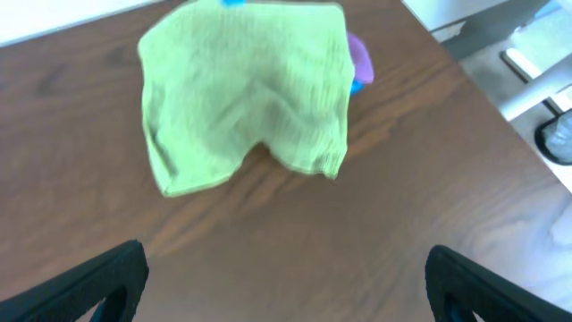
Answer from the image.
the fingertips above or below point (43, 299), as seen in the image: Above.
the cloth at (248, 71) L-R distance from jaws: Left 4.1 centimeters.
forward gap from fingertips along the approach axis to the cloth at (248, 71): 26.8 centimeters.
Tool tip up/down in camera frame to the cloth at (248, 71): Up.
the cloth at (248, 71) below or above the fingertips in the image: Above.
